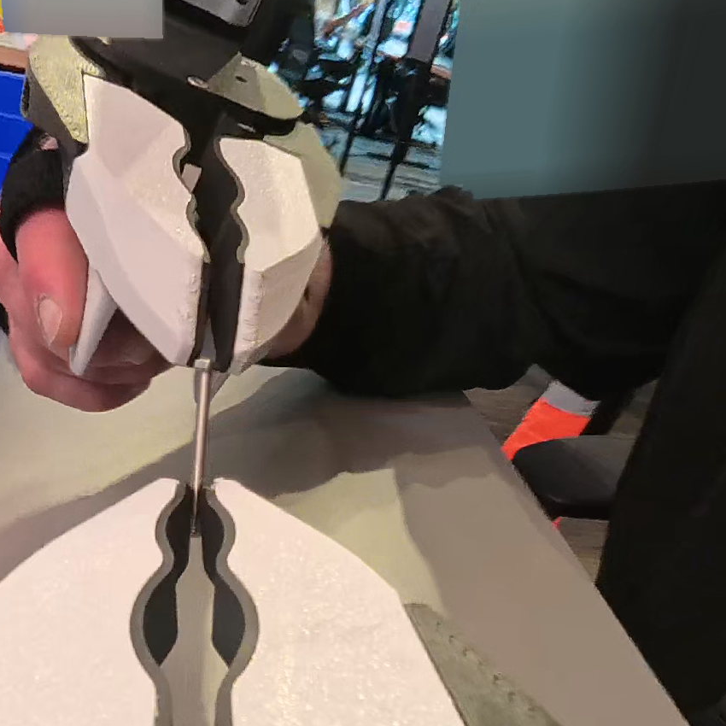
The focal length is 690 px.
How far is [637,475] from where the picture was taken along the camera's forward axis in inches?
15.00

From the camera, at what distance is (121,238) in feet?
0.493

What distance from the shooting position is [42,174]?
18.4cm

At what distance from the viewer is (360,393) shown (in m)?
0.447
